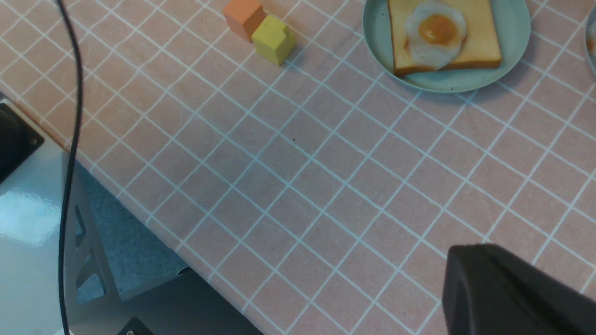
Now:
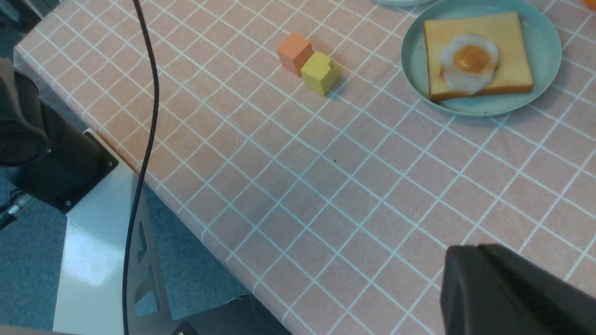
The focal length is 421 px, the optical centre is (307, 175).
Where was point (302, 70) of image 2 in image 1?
[254, 36]
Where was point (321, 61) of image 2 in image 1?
[274, 26]
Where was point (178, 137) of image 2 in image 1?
[112, 110]
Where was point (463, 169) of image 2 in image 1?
[429, 150]
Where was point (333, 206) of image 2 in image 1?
[293, 189]
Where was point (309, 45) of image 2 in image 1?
[260, 7]
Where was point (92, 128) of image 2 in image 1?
[9, 98]
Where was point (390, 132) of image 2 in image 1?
[353, 108]
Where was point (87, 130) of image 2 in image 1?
[3, 101]
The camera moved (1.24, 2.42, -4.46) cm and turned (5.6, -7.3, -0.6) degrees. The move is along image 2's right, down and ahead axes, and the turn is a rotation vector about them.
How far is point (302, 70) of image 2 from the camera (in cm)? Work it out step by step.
Match in image 1: (254, 36)
Lens distortion: small
With the camera's turn undone = (254, 36) rotated by (-5.6, 7.3, 0.6) degrees = (310, 81)
Parallax in y = 81 - 70 = 11 px
Pixels from centre = 81 - 175 = -94 px
Depth = (focal length × move down - pixels from centre × move ahead) / parallax = (421 × 2.42 - (-94) × (-4.46)) / 11 = (1018.82 - 419.24) / 11 = 599.58 / 11 = 54.5 cm
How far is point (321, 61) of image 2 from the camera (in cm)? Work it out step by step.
Match in image 1: (274, 26)
Lens distortion: small
With the camera's turn undone = (274, 26) rotated by (-5.6, 7.3, 0.6) degrees = (329, 71)
Parallax in y = 71 - 61 = 10 px
Pixels from centre = 71 - 175 = -104 px
Depth = (focal length × move down - pixels from centre × move ahead) / parallax = (421 × 2.42 - (-104) × (-4.46)) / 10 = (1018.82 - 463.84) / 10 = 554.98 / 10 = 55.5 cm
